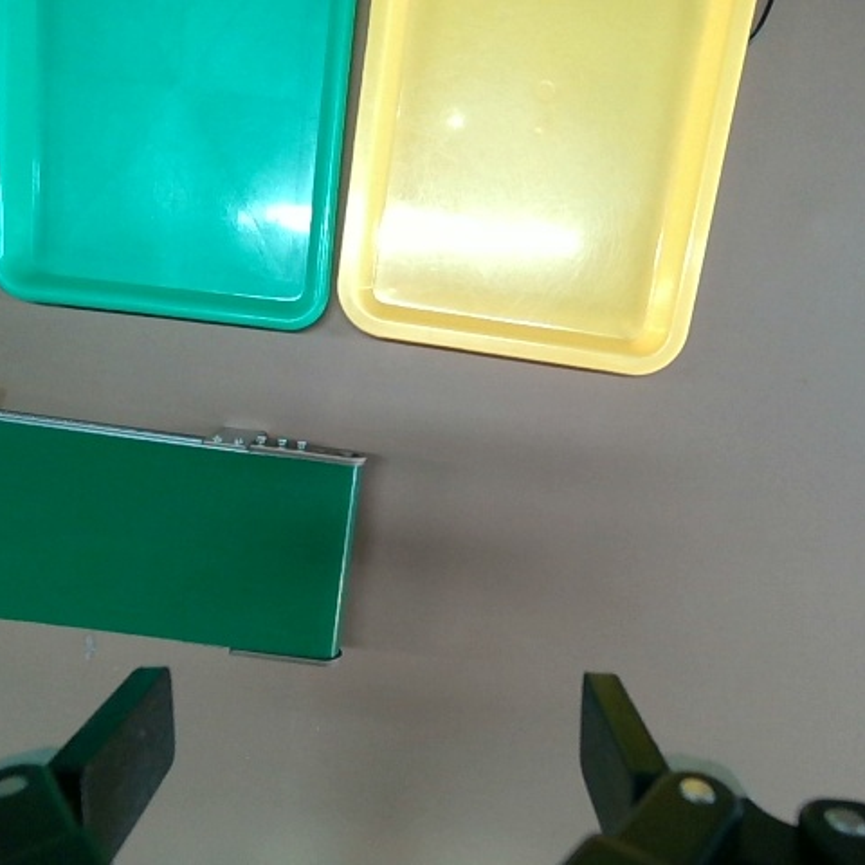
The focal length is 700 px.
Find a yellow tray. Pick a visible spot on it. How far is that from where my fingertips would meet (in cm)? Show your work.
Where the fingertips would meet: at (383, 689), depth ≈ 16.4 cm
Yellow tray: at (539, 152), depth ≈ 52.5 cm
Forward = object depth - fingertip depth = 52.5 - 16.4 = 36.1 cm
Right of the fingertips ≈ 9.4 cm
Down from the fingertips ≈ -27.4 cm
Straight-line distance = sqrt(forward^2 + right^2 + down^2) = sqrt(36.1^2 + 9.4^2 + (-27.4)^2) = 46.3 cm
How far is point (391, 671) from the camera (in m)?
0.60
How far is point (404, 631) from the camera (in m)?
0.59
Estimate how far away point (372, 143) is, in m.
0.50
